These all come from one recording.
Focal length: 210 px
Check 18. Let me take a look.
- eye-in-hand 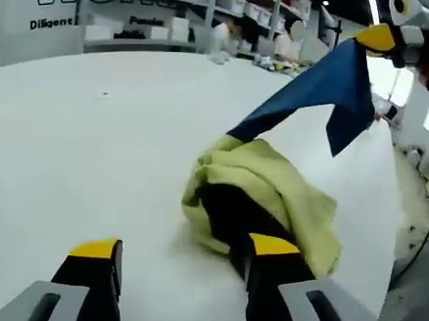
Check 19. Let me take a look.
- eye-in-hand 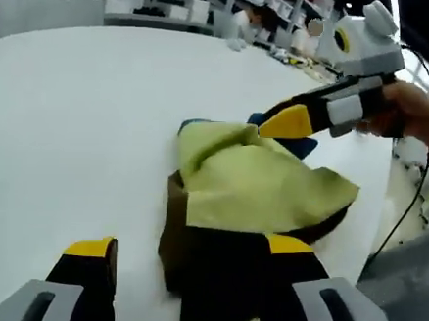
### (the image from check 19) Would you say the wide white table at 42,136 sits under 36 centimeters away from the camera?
Yes.

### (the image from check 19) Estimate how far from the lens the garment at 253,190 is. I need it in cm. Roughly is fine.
16 centimeters.

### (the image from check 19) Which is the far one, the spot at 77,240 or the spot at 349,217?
The spot at 349,217.

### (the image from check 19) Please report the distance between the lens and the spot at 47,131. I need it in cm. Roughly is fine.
20 centimeters.

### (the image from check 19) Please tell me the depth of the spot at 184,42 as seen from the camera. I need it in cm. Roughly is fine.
78 centimeters.

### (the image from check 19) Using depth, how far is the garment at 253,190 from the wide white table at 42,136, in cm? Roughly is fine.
25 centimeters.

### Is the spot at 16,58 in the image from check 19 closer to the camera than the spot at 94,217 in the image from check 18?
No.

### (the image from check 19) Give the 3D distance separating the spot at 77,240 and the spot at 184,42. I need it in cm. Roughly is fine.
86 centimeters.

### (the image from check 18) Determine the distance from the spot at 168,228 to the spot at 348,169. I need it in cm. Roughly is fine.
37 centimeters.

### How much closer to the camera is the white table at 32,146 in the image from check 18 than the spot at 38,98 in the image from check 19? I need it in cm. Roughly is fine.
4 centimeters.

